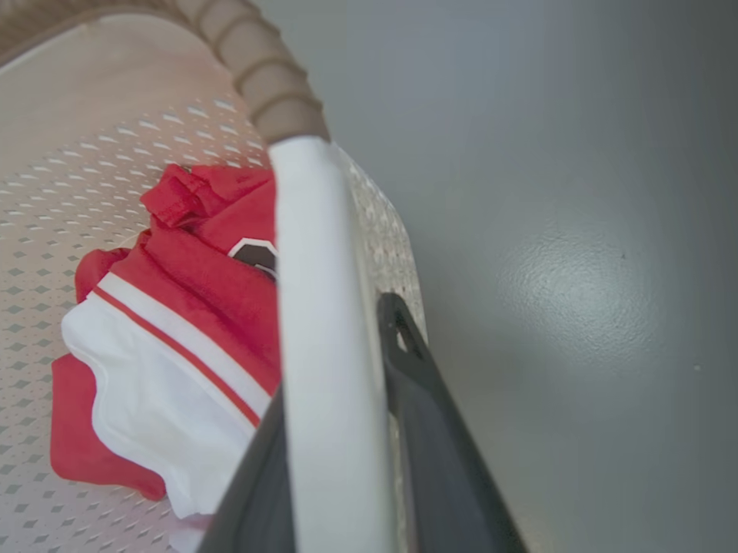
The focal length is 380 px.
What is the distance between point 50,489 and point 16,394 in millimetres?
59

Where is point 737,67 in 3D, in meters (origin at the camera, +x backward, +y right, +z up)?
(-0.192, 0.190, 0.107)

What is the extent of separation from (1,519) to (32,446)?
0.126ft

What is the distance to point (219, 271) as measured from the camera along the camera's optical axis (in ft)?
0.537

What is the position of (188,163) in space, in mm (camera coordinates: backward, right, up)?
(-183, -91, 57)

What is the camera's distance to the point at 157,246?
17.0cm

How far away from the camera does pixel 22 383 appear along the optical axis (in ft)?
0.677

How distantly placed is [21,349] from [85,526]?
4.32 inches

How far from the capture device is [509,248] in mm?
215

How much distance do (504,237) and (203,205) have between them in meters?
0.162

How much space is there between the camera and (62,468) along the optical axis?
0.664 feet

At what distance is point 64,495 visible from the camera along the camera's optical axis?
7.90 inches

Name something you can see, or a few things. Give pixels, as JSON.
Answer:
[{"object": "handle bar", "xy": [324, 308]}]

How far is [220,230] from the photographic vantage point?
0.566 feet

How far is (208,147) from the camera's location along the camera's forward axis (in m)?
0.174
